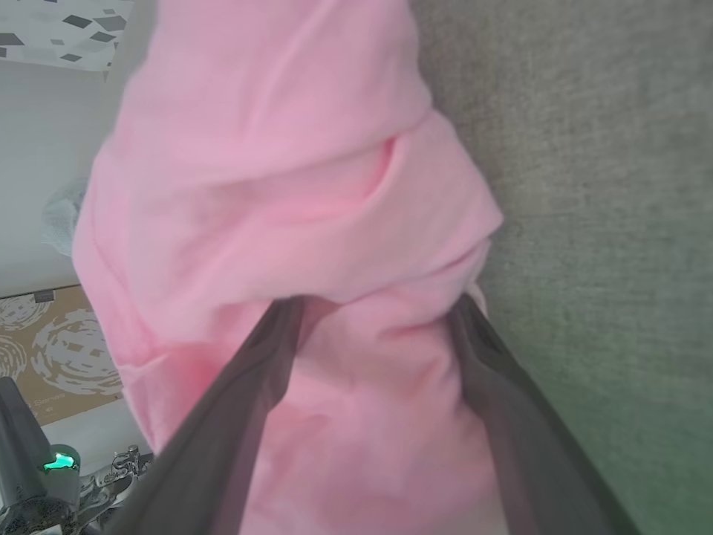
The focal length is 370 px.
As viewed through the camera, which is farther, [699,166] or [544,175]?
[544,175]

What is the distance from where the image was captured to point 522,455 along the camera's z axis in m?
0.06

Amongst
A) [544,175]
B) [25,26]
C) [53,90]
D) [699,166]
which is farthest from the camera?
[53,90]

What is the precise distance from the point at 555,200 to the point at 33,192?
2.18m

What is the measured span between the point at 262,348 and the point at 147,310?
0.06 metres

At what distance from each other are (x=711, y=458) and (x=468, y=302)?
0.06 m

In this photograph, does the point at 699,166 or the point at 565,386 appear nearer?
the point at 699,166

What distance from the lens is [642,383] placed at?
76 millimetres

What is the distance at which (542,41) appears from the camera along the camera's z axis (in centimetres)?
7.9

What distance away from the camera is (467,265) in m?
0.09

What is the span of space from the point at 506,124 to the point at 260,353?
0.08 meters

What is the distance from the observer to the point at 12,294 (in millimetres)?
1608

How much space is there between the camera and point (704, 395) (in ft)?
0.22

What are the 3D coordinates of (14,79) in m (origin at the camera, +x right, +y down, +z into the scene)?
(-1.482, -0.817, 1.537)

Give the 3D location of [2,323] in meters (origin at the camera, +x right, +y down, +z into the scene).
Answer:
(-1.420, 0.225, 1.444)

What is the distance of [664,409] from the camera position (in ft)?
0.24

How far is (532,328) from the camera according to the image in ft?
0.30

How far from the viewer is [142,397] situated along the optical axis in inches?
4.84

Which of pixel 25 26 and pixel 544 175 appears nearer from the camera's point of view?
pixel 544 175

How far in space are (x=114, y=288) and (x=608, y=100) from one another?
0.559 feet

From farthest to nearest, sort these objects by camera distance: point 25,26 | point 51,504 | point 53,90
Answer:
1. point 53,90
2. point 25,26
3. point 51,504

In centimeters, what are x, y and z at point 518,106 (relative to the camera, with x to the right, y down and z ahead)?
(3.8, -3.8, 8.5)
